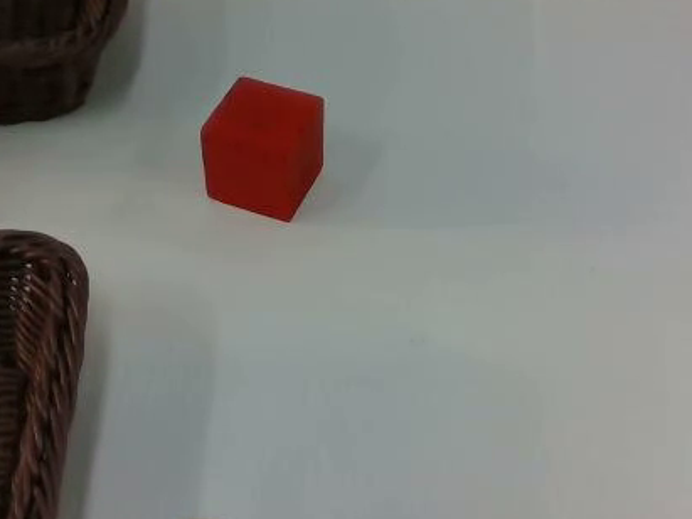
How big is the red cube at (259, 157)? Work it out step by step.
Real span ~ 6.4 cm
Opposite edges: (246, 207), (278, 86)
Span in the image = sqrt((278 - 246)**2 + (207 - 86)**2) = 125 px
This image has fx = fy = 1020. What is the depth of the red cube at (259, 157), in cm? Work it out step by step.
Depth = focal length * real span / span in the image = 1020 * 6.4 / 125 = 52.2 cm
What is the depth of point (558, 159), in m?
0.563
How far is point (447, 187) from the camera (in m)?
0.552
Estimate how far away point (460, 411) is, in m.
0.458
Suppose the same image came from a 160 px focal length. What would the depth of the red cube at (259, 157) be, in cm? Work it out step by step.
Depth = focal length * real span / span in the image = 160 * 6.4 / 125 = 8.2 cm
